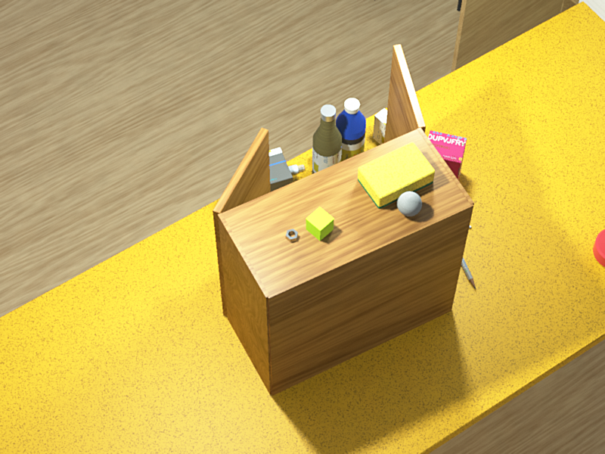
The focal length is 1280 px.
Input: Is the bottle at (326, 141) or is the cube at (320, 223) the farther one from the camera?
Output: bottle
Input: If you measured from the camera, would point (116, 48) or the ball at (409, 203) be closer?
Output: ball at (409, 203)
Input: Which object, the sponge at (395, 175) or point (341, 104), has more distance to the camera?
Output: point (341, 104)
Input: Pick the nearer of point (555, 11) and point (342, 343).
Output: point (342, 343)
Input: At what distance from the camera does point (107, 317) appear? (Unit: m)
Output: 2.55
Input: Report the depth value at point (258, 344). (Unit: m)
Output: 2.37
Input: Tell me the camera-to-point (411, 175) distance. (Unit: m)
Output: 2.23
